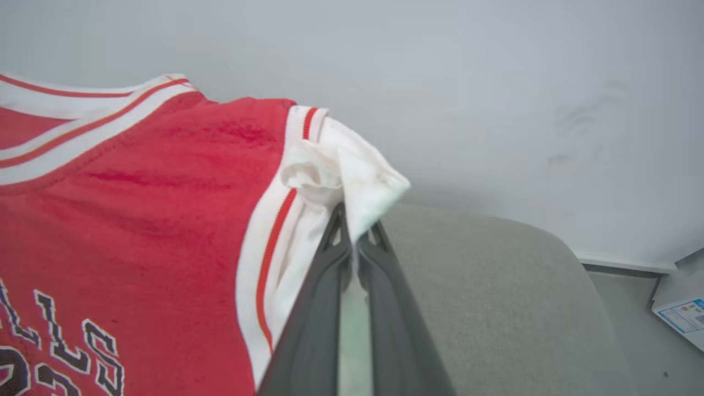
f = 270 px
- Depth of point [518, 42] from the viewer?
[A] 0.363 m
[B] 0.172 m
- [A]
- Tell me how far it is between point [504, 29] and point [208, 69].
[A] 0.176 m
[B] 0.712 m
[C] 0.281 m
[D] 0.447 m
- [D]
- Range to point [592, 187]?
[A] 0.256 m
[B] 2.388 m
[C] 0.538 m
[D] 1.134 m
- [C]
